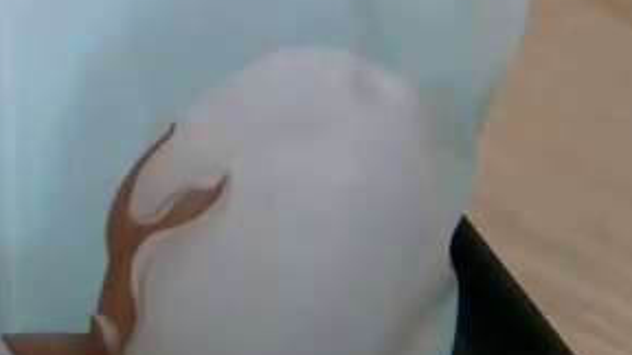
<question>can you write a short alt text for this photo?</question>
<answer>a blurry close-up of a pale blue item with a white rounded shape and a brown branch-like design, next to a light brown surface.</answer>
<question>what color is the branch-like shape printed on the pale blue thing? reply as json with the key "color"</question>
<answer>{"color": "brown"}</answer>
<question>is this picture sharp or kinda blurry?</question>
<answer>it's pretty blurry, with soft edges and little fine detail.</answer>
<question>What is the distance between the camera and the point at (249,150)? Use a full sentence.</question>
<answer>The range from the camera to the point at (249,150) is 2.7 inches.</answer>
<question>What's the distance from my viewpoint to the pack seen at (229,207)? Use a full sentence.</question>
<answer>The estimated depth of the pack seen at (229,207) from the camera is 2.7 inches.</answer>
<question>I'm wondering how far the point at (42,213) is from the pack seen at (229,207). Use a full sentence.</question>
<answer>Taking depth into account, the pack seen at (229,207) and the point at (42,213) are 0.7 inches apart.</answer>
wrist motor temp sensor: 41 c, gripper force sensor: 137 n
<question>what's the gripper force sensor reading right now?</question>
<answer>the gripper force sensor reads 137 n.</answer>
